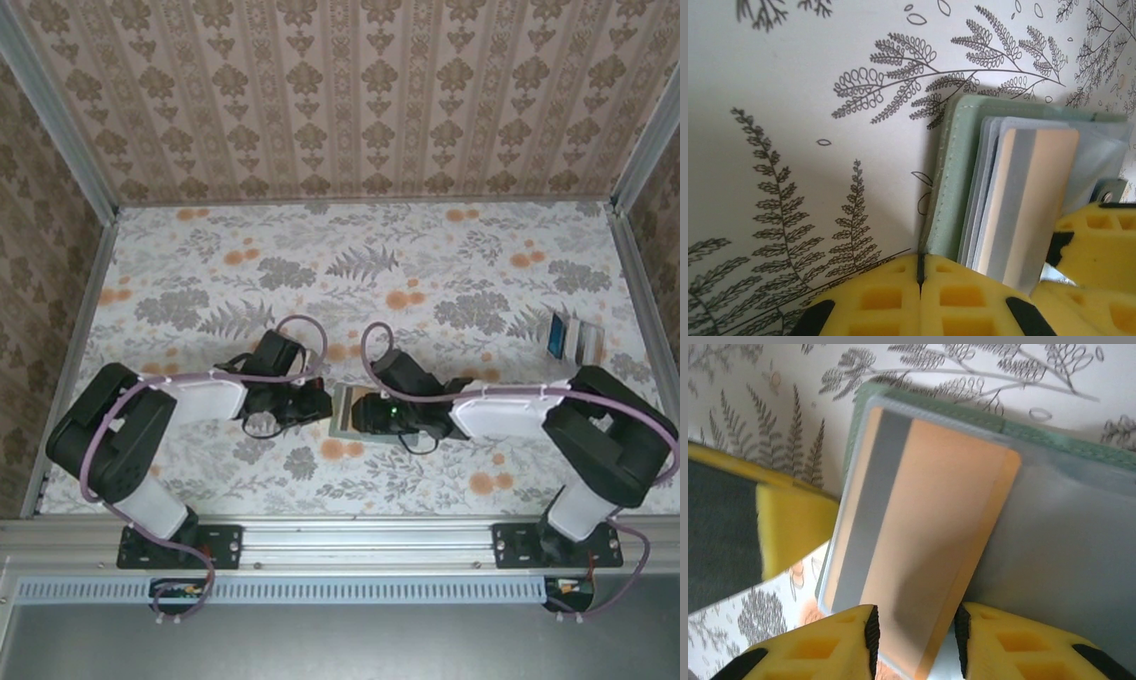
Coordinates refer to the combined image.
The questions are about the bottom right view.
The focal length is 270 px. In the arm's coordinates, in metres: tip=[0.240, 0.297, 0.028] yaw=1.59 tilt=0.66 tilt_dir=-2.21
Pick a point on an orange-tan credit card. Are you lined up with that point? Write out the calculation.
Orange-tan credit card: pixel (933, 518)
Spot straight below the gripper: (917, 615)
Error right in the picture ≈ 0.008 m
Error up in the picture ≈ 0.034 m
Picture right, in the arm's axes = (cos(yaw), sin(yaw)) = (cos(1.59), sin(1.59)) = (-0.019, 1.000)
Picture up, in the arm's axes = (-sin(yaw), cos(yaw)) = (-1.000, -0.019)
Move = error right * picture right + error up * picture up = 0.008 * (-0.019, 1.000) + 0.034 * (-1.000, -0.019) = (-0.034, 0.007) m
New position = tip + move = (0.240, 0.297) + (-0.034, 0.007) = (0.206, 0.304) m
Distance to move = sqrt((-0.034)^2 + 0.007^2) = 0.035 m
Lined up (within 0.02 m)? 0.035 >= 0.02, so no
